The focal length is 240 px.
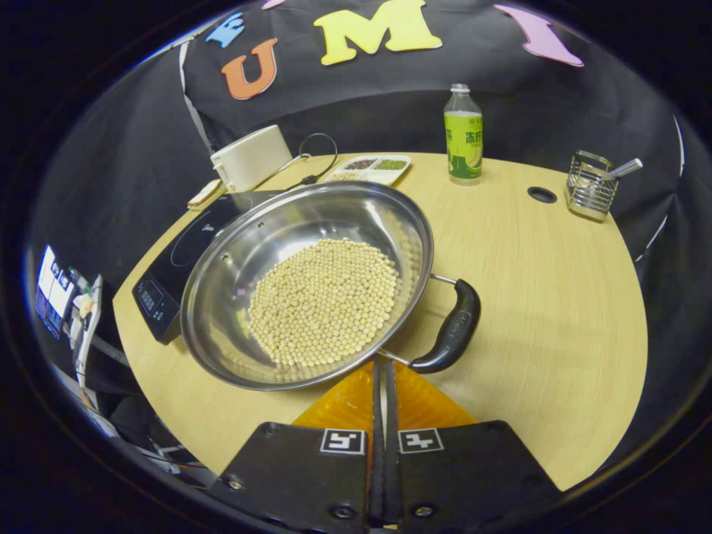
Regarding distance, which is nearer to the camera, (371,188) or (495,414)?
(495,414)

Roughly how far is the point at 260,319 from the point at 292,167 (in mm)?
584

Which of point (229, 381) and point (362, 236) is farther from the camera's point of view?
point (362, 236)

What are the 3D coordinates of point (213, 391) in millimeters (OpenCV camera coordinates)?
(-180, 167, 214)

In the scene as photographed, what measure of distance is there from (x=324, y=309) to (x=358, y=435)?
17.9 cm

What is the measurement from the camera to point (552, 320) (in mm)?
171

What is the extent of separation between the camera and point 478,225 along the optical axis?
294mm

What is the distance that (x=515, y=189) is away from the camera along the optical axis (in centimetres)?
33.3

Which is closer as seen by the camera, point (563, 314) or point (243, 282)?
point (563, 314)

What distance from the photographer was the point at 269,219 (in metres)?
0.303

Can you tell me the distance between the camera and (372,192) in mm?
259

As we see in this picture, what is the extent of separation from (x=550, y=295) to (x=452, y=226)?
0.169 metres

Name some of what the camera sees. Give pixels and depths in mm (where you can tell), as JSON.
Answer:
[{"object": "induction cooktop", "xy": [159, 286]}, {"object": "wire holder", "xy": [590, 185]}, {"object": "desk", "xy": [547, 297], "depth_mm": 189}, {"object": "white toaster", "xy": [251, 158], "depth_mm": 548}, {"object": "green-labelled bottle", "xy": [463, 133], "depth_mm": 292}, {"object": "divided dish", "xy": [369, 167], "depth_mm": 465}]

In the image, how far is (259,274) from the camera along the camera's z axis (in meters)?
0.290

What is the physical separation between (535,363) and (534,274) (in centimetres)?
11.7

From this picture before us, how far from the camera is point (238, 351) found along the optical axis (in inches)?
7.97

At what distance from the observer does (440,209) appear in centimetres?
33.8

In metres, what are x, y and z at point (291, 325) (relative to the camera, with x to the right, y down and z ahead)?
(-0.068, 0.068, 0.233)
